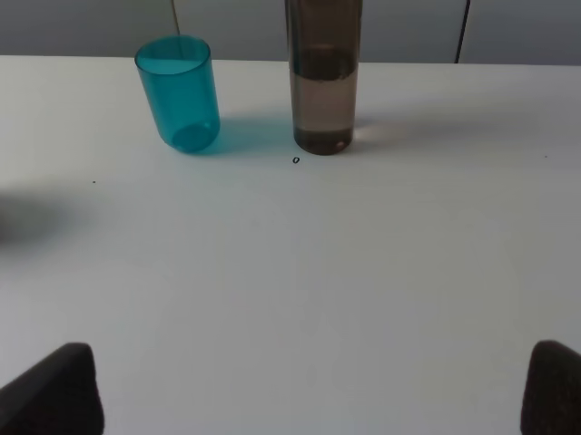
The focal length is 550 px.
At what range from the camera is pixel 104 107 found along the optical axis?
0.604 m

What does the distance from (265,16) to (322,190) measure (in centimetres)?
36.7

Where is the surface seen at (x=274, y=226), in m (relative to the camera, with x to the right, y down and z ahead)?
(-0.016, 0.007, 0.482)

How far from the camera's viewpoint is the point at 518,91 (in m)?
0.604

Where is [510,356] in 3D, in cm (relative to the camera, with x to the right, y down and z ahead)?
(15.1, 9.6, 38.6)

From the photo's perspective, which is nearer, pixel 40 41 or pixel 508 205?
pixel 508 205

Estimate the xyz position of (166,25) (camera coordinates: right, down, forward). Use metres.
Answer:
(-0.187, -0.286, 0.826)

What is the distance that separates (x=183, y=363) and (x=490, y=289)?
236 mm

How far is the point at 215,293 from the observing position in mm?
433

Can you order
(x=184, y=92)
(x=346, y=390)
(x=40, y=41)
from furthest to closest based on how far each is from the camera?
(x=40, y=41), (x=184, y=92), (x=346, y=390)

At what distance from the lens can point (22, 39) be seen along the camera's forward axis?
2.712 ft

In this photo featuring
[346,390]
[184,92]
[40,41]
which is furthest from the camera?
[40,41]

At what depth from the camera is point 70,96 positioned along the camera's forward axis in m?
0.617

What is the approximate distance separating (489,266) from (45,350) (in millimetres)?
342

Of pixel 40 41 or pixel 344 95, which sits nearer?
pixel 344 95

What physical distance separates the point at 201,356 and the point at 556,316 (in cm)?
25.9

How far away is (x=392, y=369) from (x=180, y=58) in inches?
14.05

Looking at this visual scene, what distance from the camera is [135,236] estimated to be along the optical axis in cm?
48.2

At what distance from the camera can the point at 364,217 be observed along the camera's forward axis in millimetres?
484

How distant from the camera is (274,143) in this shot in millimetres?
562

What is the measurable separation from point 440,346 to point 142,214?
0.280 metres

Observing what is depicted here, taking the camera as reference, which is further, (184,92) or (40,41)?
(40,41)

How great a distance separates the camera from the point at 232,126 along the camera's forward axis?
58.1 centimetres
